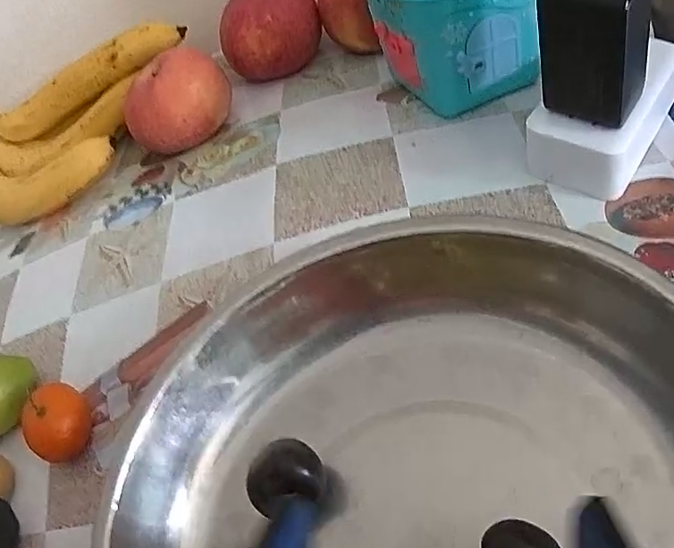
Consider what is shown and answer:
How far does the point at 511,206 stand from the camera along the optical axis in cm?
24.2

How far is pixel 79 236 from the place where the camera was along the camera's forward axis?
338 millimetres

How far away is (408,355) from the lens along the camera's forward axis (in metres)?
0.208

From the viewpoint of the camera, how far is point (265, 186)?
0.300 meters

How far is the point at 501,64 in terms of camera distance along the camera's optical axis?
27.4 cm

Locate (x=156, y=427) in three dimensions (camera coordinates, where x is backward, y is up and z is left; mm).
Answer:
(-194, -55, 70)

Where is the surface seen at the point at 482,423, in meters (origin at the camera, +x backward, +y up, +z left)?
(-0.183, -0.052, -0.051)

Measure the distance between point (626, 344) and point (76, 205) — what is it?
14.43 inches

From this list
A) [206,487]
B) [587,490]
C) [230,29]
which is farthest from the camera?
[230,29]

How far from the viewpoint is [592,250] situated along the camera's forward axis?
17.4 cm

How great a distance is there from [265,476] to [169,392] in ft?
0.169

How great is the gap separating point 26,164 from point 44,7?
0.147 meters

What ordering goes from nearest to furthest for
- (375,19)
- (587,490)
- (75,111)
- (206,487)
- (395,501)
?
(587,490) → (395,501) → (206,487) → (375,19) → (75,111)

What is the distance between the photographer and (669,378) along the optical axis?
15.5 centimetres

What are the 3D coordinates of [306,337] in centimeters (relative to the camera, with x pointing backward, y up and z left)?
(-21.6, -2.5, 1.2)

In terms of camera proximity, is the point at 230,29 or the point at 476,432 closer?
the point at 476,432

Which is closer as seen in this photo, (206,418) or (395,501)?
(395,501)

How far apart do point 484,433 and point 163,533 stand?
125mm

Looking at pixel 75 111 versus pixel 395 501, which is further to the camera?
pixel 75 111

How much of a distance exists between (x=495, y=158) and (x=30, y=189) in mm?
322

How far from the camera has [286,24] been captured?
0.348 m

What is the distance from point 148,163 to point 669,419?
0.351m

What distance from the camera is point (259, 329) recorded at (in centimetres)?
21.1
